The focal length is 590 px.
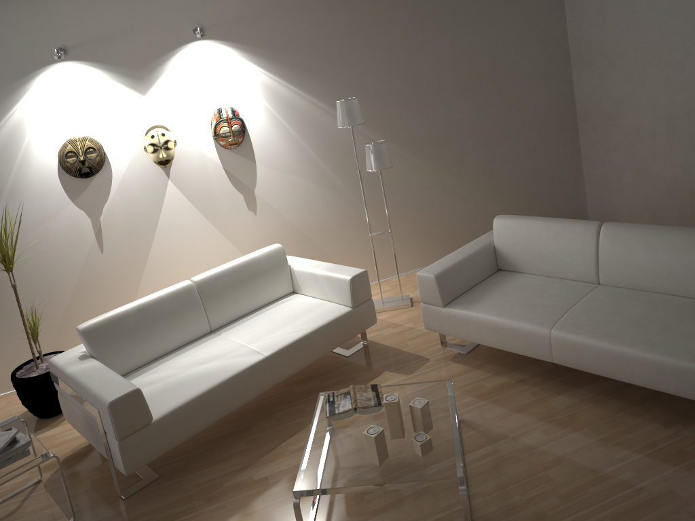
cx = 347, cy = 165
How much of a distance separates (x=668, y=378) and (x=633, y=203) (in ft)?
9.44

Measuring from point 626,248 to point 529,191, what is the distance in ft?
7.53

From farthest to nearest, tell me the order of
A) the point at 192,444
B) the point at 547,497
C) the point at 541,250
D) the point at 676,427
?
the point at 541,250
the point at 192,444
the point at 676,427
the point at 547,497

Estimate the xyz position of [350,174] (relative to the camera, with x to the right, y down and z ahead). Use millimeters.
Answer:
(26, 79, 5054)

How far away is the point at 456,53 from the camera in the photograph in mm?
5251

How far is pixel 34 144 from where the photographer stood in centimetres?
426

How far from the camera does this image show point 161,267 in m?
4.63

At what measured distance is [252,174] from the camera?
479cm

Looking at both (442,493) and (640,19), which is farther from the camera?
(640,19)

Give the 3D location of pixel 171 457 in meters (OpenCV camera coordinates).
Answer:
(-0.96, 1.59, 3.24)

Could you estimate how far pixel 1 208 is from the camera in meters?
4.24

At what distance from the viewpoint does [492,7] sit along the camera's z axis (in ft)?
17.4

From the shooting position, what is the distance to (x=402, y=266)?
530 centimetres

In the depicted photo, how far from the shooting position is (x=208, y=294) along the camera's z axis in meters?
3.84

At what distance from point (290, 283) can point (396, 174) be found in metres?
1.46

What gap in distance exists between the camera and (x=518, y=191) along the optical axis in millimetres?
5604

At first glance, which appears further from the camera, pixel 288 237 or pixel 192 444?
pixel 288 237

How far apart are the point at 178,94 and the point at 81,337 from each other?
1935mm

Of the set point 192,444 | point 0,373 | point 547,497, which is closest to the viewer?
point 547,497

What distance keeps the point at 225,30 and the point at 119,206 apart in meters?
1.57

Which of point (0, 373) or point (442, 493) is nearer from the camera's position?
point (442, 493)

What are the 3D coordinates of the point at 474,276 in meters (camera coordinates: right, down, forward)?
(0.81, 0.71, 3.82)

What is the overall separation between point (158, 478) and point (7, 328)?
2000mm
